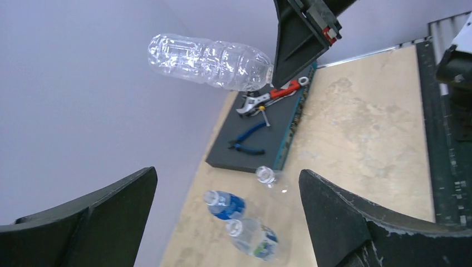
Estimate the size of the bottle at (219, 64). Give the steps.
True span ≈ 18.3 cm
Opposite edges: (148, 54), (272, 72)
Span in pixels = √((272 - 148)² + (72 - 54)²) = 125 px
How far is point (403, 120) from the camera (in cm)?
57.5
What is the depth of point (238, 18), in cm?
83.9
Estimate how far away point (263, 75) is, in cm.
31.9
